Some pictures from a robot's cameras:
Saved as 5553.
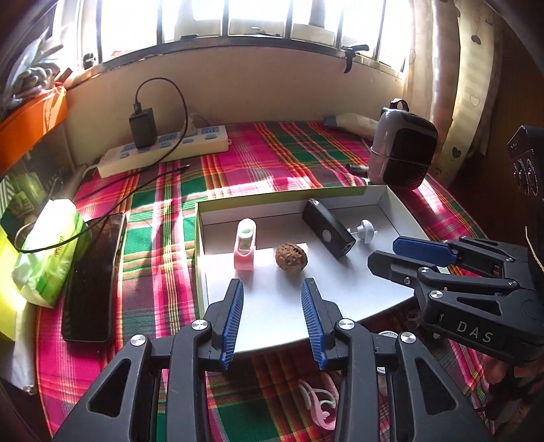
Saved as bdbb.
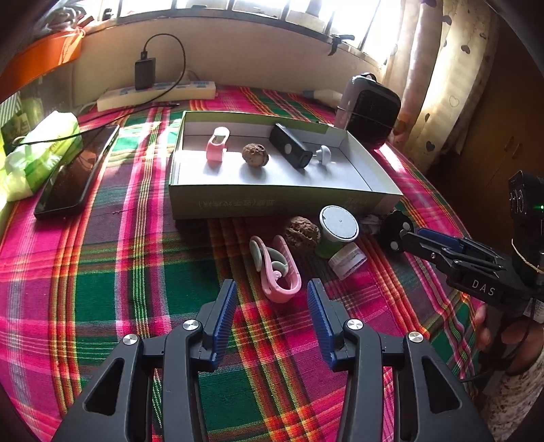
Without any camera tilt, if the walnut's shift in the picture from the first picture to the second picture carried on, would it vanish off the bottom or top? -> Top.
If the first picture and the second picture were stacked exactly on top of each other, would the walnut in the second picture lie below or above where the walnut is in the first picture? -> Above.
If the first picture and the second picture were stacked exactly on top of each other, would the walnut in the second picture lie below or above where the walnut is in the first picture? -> Above.
